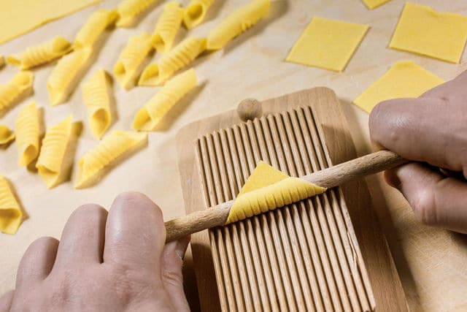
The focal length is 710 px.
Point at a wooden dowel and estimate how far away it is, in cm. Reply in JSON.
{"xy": [316, 179], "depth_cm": 34.0}
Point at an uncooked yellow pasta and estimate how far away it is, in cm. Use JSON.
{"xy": [269, 192], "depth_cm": 33.9}
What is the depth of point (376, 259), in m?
0.352
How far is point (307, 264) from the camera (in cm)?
33.0
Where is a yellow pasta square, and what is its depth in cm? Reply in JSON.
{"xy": [398, 85], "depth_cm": 41.9}
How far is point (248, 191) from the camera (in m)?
0.345
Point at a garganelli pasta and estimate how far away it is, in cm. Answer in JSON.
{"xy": [54, 152], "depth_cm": 43.0}
